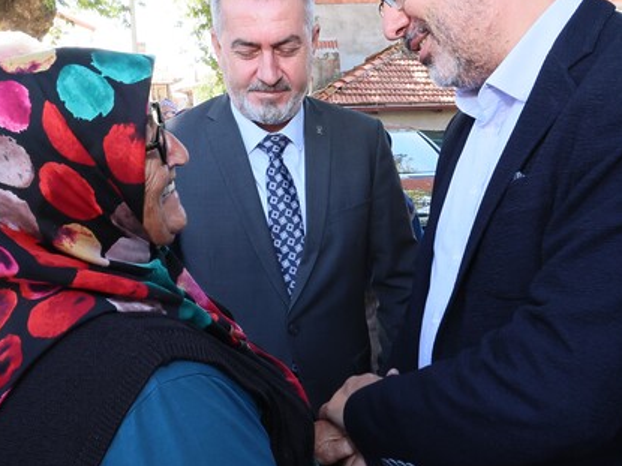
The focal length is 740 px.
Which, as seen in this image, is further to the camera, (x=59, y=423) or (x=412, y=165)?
(x=412, y=165)

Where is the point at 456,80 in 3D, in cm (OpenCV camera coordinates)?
(30, -32, 153)

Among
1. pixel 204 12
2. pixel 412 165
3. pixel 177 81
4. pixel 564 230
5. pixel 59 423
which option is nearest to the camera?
pixel 59 423

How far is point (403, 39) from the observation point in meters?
1.68

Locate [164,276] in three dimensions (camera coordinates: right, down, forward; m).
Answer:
(-0.24, 0.07, 1.24)

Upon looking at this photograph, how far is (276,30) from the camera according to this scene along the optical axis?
8.43 ft

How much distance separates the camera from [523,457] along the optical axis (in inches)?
48.8

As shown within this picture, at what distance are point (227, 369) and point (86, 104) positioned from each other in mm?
448

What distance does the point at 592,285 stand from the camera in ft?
3.85

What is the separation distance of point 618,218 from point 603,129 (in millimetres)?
154

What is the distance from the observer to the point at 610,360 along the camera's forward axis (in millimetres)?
1165

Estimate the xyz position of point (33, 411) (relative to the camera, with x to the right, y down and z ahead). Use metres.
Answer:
(-0.38, 0.25, 1.04)

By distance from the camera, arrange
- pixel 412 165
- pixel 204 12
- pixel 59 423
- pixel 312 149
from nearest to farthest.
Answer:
pixel 59 423 → pixel 312 149 → pixel 412 165 → pixel 204 12

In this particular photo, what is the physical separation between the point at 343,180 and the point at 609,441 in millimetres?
1567

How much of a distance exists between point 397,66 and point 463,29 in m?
14.6

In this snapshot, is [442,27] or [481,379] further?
[442,27]

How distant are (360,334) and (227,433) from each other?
168 centimetres

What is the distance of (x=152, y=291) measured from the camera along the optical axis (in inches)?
46.5

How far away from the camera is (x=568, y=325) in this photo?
3.86 feet

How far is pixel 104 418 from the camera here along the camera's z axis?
99 cm

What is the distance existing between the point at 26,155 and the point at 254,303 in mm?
1543

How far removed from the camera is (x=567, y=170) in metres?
1.26

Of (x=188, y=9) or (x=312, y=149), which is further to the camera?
(x=188, y=9)
